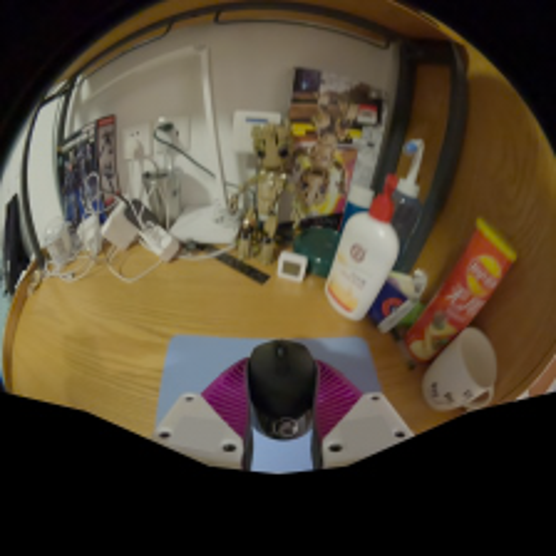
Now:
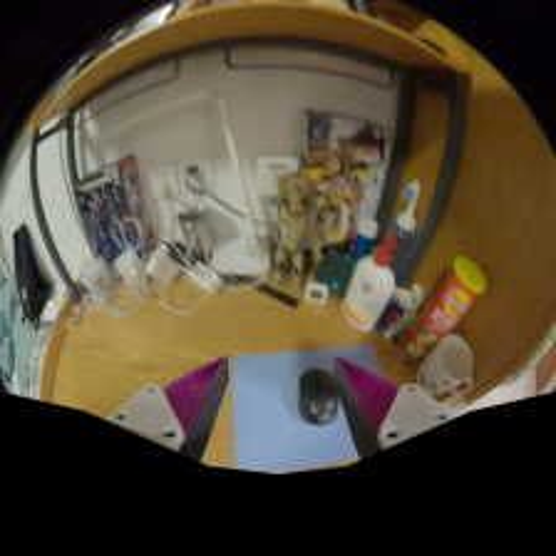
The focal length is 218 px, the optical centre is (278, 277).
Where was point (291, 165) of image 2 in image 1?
[273, 119]
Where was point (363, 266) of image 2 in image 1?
[355, 224]
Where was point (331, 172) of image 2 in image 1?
[318, 128]
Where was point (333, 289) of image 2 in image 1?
[314, 264]
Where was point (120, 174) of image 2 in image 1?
[95, 131]
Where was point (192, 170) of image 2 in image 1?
[166, 127]
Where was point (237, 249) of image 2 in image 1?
[204, 216]
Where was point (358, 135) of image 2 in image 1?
[351, 91]
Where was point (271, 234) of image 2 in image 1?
[242, 196]
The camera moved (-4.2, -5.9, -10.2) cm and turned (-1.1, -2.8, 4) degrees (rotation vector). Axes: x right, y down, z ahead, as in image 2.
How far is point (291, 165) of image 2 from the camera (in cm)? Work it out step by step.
Match in image 1: (273, 119)
Lens distortion: too large to triangulate
Depth by eye ≈ 42.1 cm
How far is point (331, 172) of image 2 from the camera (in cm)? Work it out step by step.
Match in image 1: (318, 128)
Lens distortion: too large to triangulate
Depth by eye ≈ 41.6 cm
